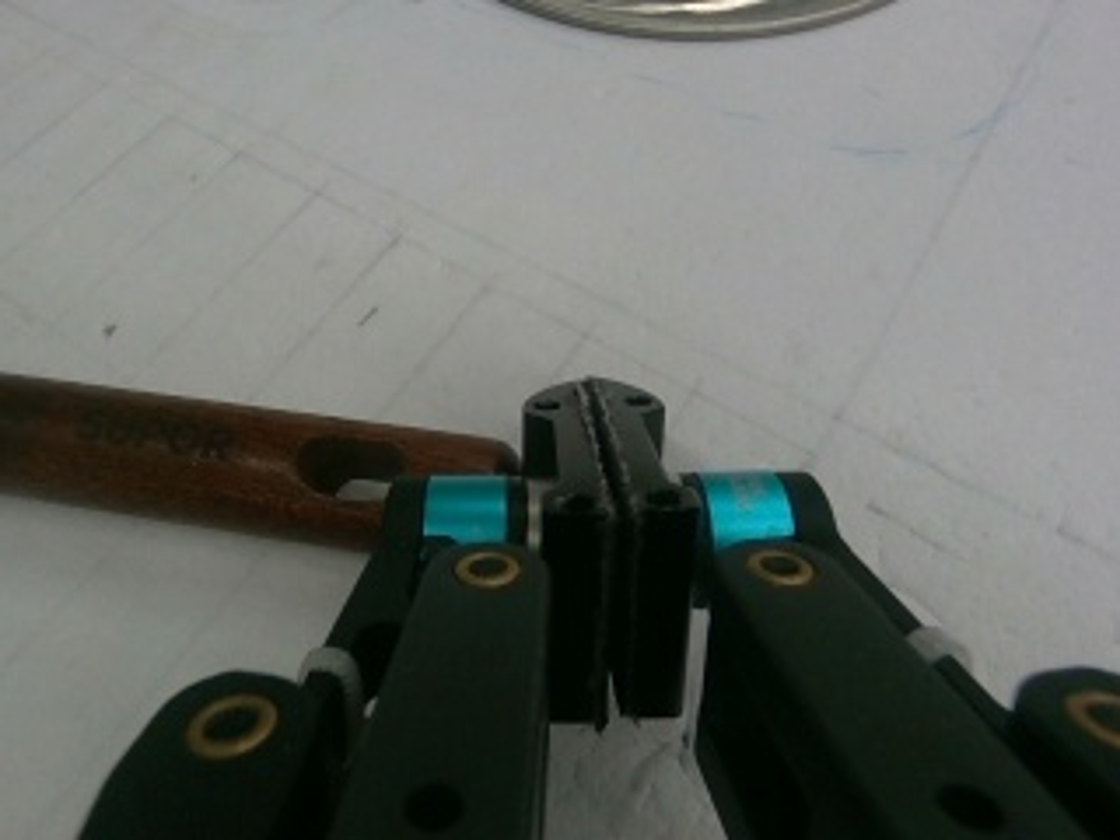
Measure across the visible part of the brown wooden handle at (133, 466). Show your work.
Real size ~ 1.6 cm
Endpoints: (128, 509), (143, 395)
Size in pixels = sqrt((143 - 128)**2 + (509 - 395)**2) = 115 px
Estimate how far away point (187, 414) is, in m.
0.104
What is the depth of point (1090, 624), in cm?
10.1
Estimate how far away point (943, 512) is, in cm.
10.9
